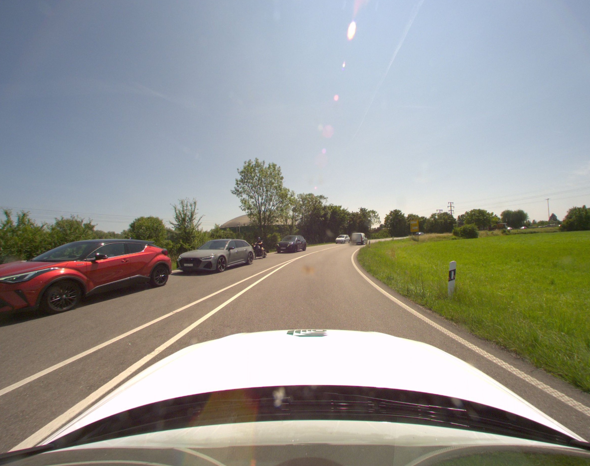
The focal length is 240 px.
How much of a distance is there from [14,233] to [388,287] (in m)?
18.6

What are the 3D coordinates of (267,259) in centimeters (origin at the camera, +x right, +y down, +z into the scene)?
(-175, 175, 1620)

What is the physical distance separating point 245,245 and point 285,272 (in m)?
4.15

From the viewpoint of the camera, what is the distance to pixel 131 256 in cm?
703

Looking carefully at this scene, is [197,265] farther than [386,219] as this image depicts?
No

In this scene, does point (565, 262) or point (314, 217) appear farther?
point (314, 217)

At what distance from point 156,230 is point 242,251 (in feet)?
42.2

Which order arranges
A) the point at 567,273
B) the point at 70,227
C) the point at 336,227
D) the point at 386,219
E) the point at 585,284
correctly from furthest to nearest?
the point at 386,219
the point at 336,227
the point at 70,227
the point at 567,273
the point at 585,284

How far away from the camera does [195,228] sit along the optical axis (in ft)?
59.9

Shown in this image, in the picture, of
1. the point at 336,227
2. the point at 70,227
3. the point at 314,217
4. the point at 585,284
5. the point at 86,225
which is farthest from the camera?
the point at 336,227

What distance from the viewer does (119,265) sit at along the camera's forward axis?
21.7 feet

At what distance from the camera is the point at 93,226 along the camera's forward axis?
16988 mm

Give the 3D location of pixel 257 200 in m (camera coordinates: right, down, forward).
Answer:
(-4.29, -3.76, 28.80)

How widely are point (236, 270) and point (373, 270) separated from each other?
20.2ft

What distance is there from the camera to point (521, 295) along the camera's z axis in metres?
6.88

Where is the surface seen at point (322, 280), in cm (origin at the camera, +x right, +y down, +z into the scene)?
(94, 161, 825)

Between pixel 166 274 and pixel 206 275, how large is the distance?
74.6 inches

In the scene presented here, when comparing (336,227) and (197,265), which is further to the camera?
(336,227)

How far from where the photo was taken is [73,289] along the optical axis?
5.60m

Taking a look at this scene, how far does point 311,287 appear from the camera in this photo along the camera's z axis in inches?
284

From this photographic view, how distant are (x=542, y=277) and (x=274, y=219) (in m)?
22.6

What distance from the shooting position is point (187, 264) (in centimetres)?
1020

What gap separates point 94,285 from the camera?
5.98 meters
